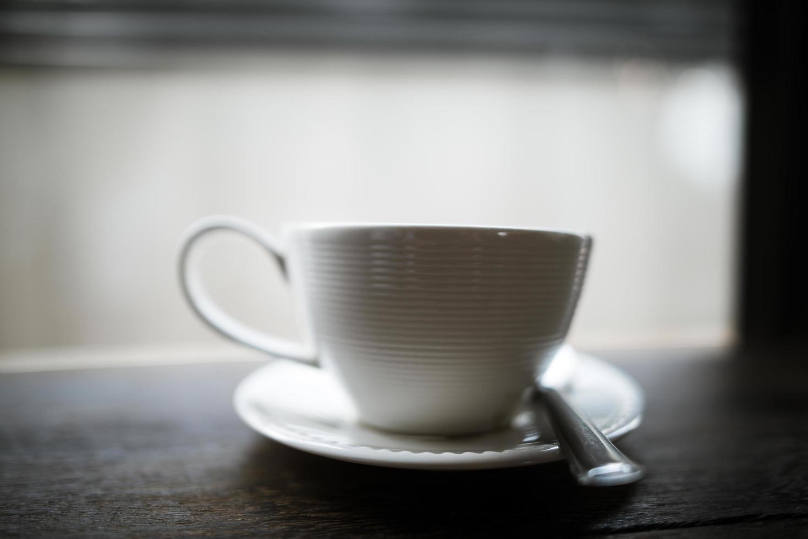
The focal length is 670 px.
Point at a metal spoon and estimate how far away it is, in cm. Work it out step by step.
Pixel: (582, 434)
Endpoints: (544, 371), (614, 484)
Span in pixels = √((614 - 544)² + (484 - 371)²) = 133 px
True span ≈ 3.5 cm
Distance from the camera = focal length × true span / span in pixels = 670 × 3.5 / 133 = 17.6 cm
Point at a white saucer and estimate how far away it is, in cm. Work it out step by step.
Pixel: (344, 438)
Endpoints: (237, 412), (637, 422)
Span in pixels = √((637 - 237)² + (422 - 412)²) = 400 px
True span ≈ 13.4 cm
Distance from the camera = focal length × true span / span in pixels = 670 × 13.4 / 400 = 22.4 cm
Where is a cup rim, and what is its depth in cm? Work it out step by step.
Pixel: (424, 226)
Endpoints: (284, 226), (589, 234)
Span in pixels = √((589 - 284)² + (234 - 226)²) = 305 px
True span ≈ 9.7 cm
Distance from the camera = focal length × true span / span in pixels = 670 × 9.7 / 305 = 21.3 cm
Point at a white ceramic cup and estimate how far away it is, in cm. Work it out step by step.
Pixel: (418, 313)
Endpoints: (182, 287), (567, 329)
Span in pixels = √((567 - 182)² + (329 - 287)²) = 387 px
True span ≈ 12.0 cm
Distance from the camera = focal length × true span / span in pixels = 670 × 12.0 / 387 = 20.8 cm
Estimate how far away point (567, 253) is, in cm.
21.1
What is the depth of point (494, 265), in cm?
20.0
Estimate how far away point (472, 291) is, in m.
0.200
